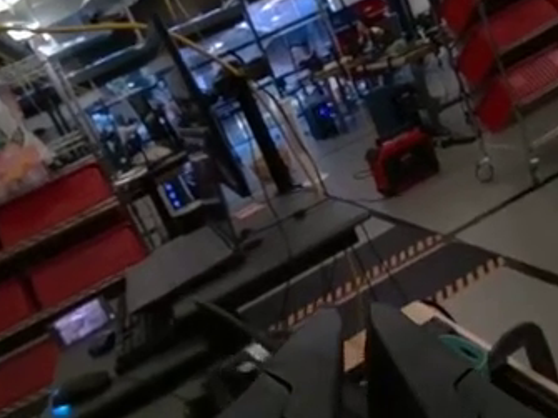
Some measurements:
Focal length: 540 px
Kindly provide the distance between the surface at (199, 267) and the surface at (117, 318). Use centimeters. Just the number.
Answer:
34.7
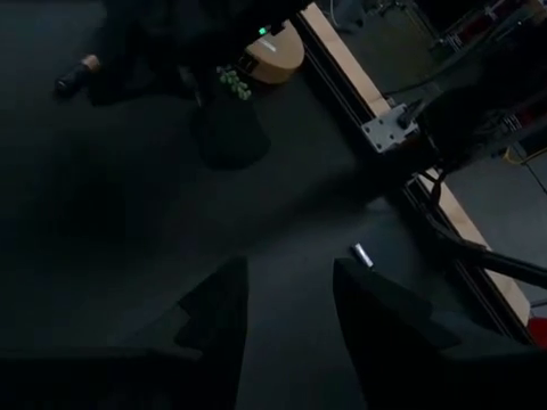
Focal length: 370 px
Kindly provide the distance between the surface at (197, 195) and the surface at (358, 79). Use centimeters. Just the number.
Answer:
46.2
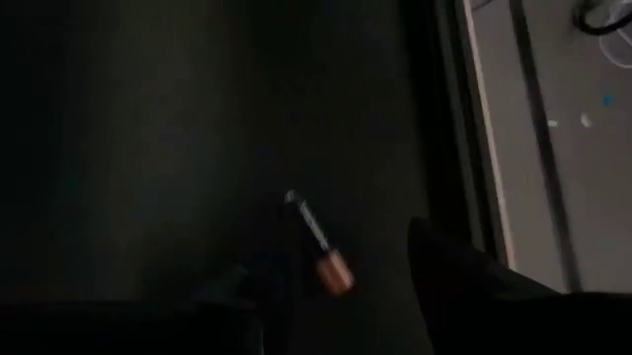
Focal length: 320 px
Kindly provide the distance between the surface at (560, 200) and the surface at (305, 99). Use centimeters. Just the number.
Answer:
143.6
